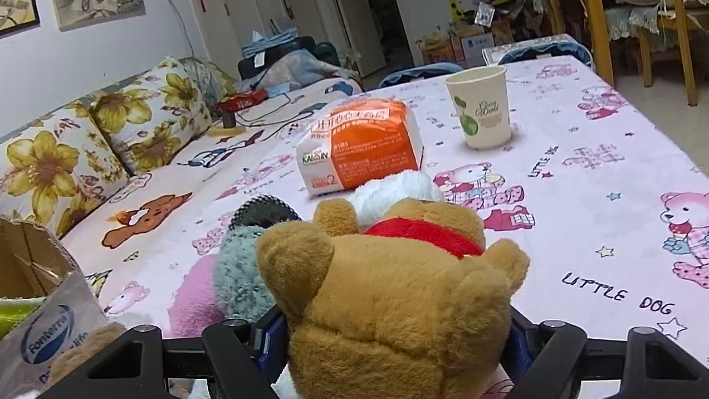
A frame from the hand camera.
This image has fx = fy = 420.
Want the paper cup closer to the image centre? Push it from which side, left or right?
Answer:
right
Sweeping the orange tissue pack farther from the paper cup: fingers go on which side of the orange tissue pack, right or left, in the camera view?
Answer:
right
